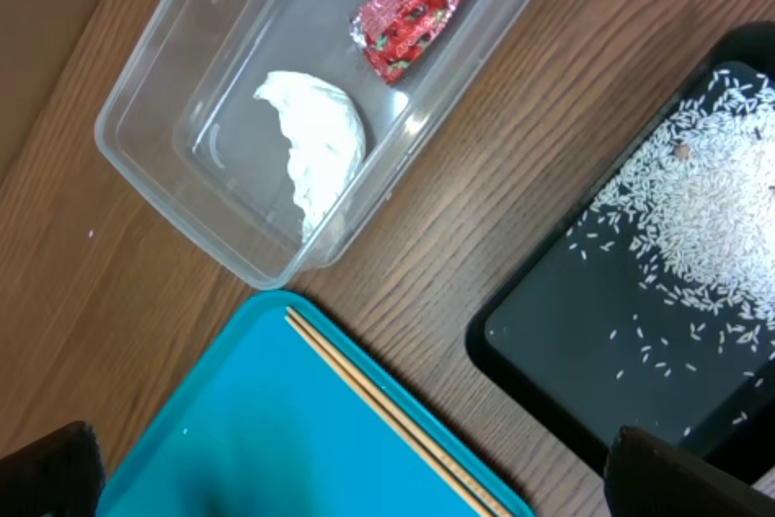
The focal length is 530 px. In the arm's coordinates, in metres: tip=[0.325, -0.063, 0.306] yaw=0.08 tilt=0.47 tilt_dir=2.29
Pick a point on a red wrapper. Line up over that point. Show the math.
Red wrapper: at (400, 22)
Going straight down, the gripper lands at: (475, 283)
Error right in the image: about -0.053 m
Error up in the image: about 0.189 m
Image right, in the arm's axes = (cos(yaw), sin(yaw)) = (cos(0.08), sin(0.08)) = (0.997, 0.080)
Image up, in the arm's axes = (-sin(yaw), cos(yaw)) = (-0.080, 0.997)
Move = error right * image right + error up * image up = -0.053 * (0.997, 0.080) + 0.189 * (-0.080, 0.997) = (-0.068, 0.184) m
Target = tip + move = (0.325, -0.063) + (-0.068, 0.184) = (0.257, 0.121) m
Distance to move = sqrt((-0.068)^2 + 0.184^2) = 0.196 m
Lined up before moving (within 0.02 m)? 0.196 >= 0.02, so no
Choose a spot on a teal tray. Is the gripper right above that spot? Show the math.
Teal tray: at (266, 470)
Going straight down, the gripper lands at: (475, 283)
Error right in the image: about -0.172 m
Error up in the image: about -0.169 m
Image right, in the arm's axes = (cos(yaw), sin(yaw)) = (cos(0.08), sin(0.08)) = (0.997, 0.080)
Image up, in the arm's axes = (-sin(yaw), cos(yaw)) = (-0.080, 0.997)
Move = error right * image right + error up * image up = -0.172 * (0.997, 0.080) + (-0.169) * (-0.080, 0.997) = (-0.158, -0.182) m
Target = tip + move = (0.325, -0.063) + (-0.158, -0.182) = (0.167, -0.245) m
Distance to move = sqrt((-0.158)^2 + (-0.182)^2) = 0.241 m
Lined up (within 0.02 m)? 0.241 >= 0.02, so no
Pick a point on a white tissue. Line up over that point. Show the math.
White tissue: at (320, 124)
Going straight down, the gripper lands at: (475, 283)
Error right in the image: about -0.110 m
Error up in the image: about 0.116 m
Image right, in the arm's axes = (cos(yaw), sin(yaw)) = (cos(0.08), sin(0.08)) = (0.997, 0.080)
Image up, in the arm's axes = (-sin(yaw), cos(yaw)) = (-0.080, 0.997)
Move = error right * image right + error up * image up = -0.110 * (0.997, 0.080) + 0.116 * (-0.080, 0.997) = (-0.119, 0.107) m
Target = tip + move = (0.325, -0.063) + (-0.119, 0.107) = (0.206, 0.044) m
Distance to move = sqrt((-0.119)^2 + 0.107^2) = 0.160 m
Lined up before moving (within 0.02 m)? 0.160 >= 0.02, so no
